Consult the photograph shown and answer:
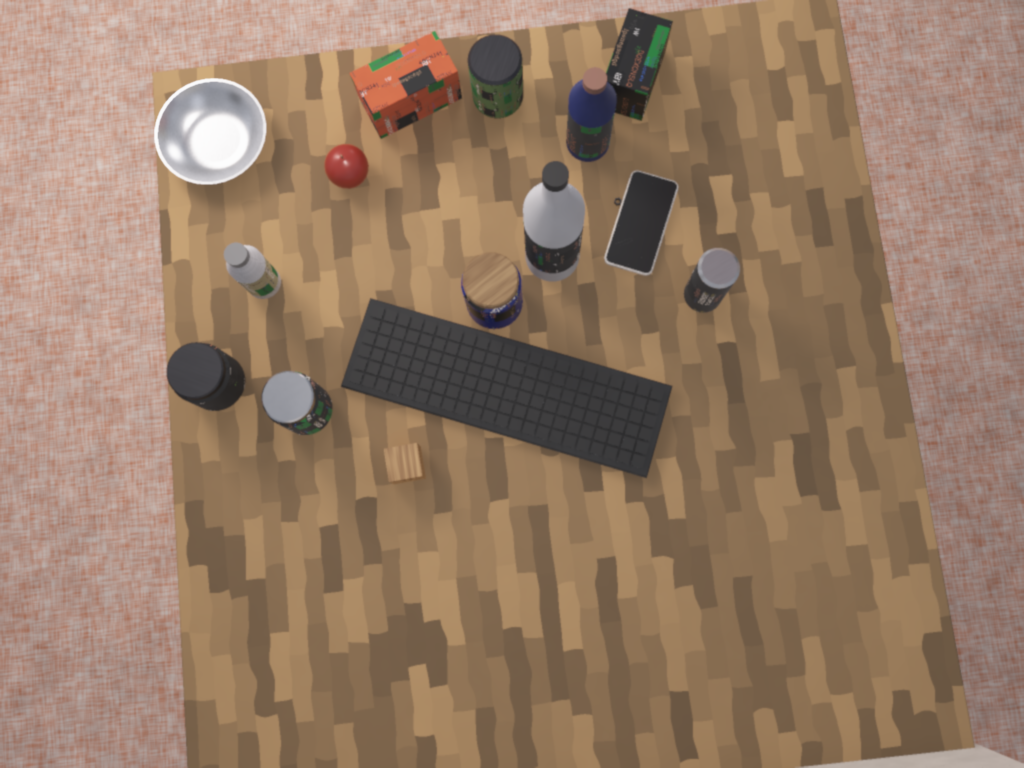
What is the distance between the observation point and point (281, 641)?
131.9 centimetres

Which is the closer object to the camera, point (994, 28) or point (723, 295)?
point (723, 295)

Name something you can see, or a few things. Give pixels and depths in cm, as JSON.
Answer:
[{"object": "bowl", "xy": [210, 131], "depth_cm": 144.4}]

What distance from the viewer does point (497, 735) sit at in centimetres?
129.1

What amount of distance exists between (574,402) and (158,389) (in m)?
1.07

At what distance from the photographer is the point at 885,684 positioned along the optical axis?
1.29 meters

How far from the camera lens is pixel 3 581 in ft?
6.51

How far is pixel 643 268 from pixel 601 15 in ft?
3.30

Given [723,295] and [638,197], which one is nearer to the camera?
[723,295]

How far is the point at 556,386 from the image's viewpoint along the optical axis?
4.443ft

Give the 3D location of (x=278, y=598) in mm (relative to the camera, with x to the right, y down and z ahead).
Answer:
(-311, 286, 1329)

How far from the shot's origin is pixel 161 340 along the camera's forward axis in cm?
206.2

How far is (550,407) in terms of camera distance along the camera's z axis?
1.35 metres

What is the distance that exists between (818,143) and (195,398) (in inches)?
36.54

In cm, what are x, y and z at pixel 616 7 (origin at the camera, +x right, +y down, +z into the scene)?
(22.7, -81.7, 216.3)

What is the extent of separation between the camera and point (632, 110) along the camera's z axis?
1.41 m

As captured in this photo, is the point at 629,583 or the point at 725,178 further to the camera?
the point at 725,178

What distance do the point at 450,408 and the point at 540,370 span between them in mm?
133
